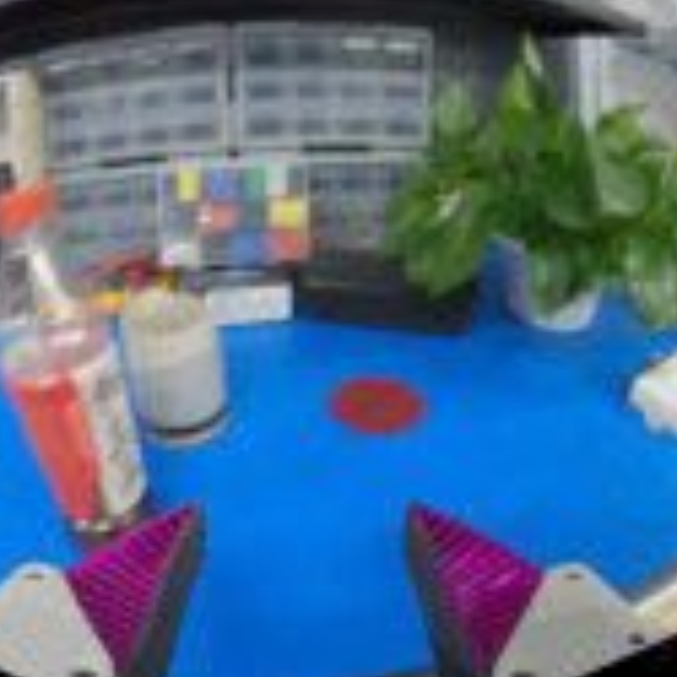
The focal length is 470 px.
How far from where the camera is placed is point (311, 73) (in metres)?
0.570

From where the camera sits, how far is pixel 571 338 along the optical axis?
548 mm

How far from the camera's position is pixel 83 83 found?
504mm

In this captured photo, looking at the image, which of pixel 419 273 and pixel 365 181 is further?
pixel 365 181

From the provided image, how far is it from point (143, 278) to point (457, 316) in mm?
411

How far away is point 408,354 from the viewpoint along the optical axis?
51.5 cm

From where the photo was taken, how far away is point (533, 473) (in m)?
0.340

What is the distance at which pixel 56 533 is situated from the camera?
270 mm

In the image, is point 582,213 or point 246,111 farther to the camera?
point 246,111

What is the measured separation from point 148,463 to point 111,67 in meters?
0.511

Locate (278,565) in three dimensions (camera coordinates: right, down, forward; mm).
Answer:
(-35, 142, 269)

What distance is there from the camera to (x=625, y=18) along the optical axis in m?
0.461

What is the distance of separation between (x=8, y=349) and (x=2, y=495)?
0.671 ft

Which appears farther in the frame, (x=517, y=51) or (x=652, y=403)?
(x=517, y=51)

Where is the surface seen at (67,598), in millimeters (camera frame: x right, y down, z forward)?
(-57, 57, 78)

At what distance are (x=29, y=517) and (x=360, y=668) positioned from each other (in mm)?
256

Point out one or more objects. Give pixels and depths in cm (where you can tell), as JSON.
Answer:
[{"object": "green potted plant", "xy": [576, 197], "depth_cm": 38.8}, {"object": "clear plastic bottle", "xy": [67, 392]}, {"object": "blue table", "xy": [398, 506]}, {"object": "small red disc", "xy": [376, 403], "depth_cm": 43.3}, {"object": "short pale cup", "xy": [181, 370], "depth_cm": 34.3}]

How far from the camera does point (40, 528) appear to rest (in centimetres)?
27.2
